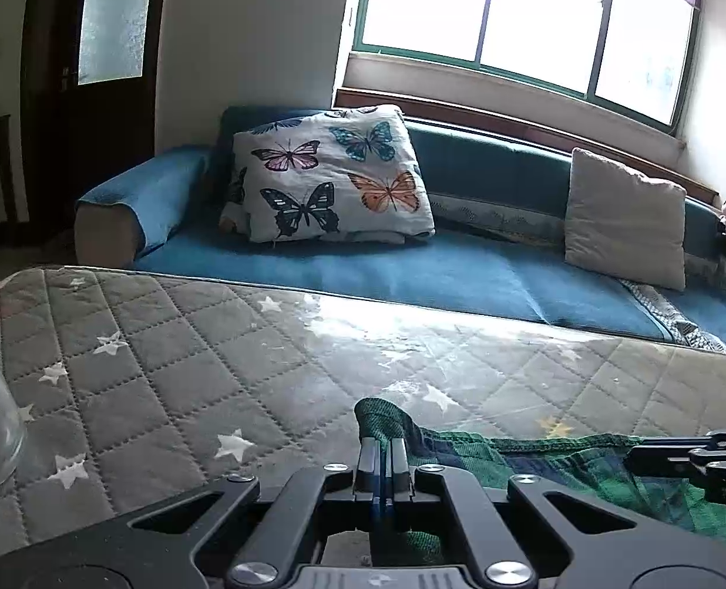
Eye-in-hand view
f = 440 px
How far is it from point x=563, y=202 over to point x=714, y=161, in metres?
1.243 metres

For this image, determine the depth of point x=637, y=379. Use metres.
0.337 metres

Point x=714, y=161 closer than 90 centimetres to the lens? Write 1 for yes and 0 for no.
0

